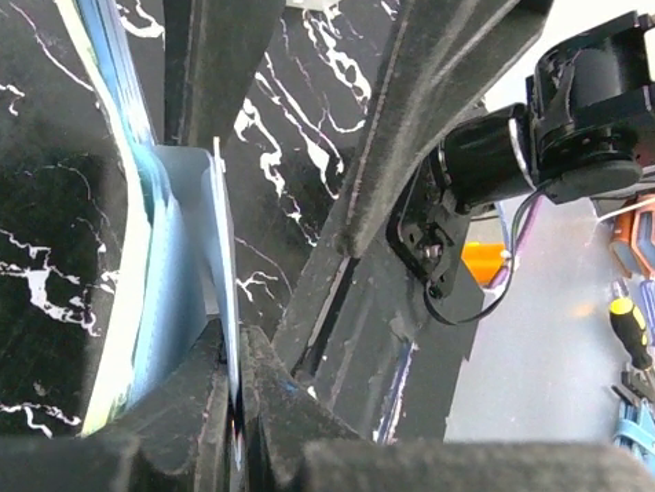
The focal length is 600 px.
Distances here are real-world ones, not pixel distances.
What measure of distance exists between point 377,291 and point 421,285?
49mm

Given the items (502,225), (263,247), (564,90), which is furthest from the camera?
(502,225)

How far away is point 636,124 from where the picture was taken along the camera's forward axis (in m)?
0.350

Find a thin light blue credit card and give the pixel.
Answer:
(220,251)

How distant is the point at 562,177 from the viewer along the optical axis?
0.386m

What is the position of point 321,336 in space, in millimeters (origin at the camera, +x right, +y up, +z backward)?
(-4, -49, -325)

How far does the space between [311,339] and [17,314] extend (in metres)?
0.160

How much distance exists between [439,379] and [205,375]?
318mm

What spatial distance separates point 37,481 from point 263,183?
283 mm

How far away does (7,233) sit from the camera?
0.651ft

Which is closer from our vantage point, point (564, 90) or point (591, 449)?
point (591, 449)

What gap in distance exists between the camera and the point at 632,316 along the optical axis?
2.184 ft

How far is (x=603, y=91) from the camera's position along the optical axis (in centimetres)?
36.2

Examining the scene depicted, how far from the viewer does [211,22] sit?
0.124m

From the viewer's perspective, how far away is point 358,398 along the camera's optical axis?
0.336 m

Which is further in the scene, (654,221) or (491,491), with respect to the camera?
(654,221)

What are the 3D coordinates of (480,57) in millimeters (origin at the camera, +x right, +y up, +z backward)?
(36, 44, -148)

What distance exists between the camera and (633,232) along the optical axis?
727 mm
